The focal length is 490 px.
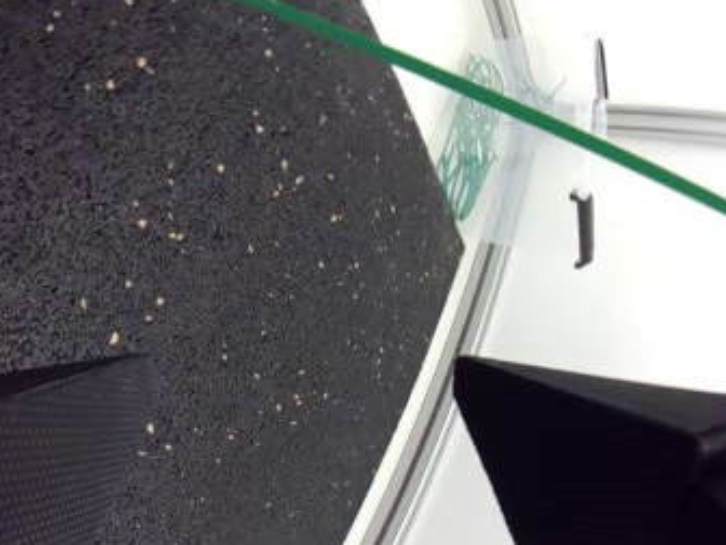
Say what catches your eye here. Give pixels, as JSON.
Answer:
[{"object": "transparent bin", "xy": [504, 223]}]

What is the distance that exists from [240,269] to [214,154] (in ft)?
0.23

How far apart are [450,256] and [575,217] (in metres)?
0.16

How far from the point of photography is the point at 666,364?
1.799 feet

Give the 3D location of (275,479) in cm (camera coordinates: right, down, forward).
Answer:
(-6.3, 15.7, 34.6)

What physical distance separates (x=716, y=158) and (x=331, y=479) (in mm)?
776

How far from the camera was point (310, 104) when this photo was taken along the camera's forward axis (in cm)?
32.2

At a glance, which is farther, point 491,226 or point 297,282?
point 491,226

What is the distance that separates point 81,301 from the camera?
20.0 centimetres

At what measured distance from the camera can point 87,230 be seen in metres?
0.20

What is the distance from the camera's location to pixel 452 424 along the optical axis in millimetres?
608

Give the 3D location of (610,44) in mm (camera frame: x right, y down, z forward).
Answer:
(410, -355, 660)

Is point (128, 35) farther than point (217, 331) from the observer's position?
No

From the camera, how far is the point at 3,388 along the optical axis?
0.05 m

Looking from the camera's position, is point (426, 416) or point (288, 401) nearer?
point (288, 401)

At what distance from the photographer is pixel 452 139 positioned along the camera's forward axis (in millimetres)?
514

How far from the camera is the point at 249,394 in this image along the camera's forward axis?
0.31m

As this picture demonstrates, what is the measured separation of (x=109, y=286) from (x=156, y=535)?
16.1 centimetres
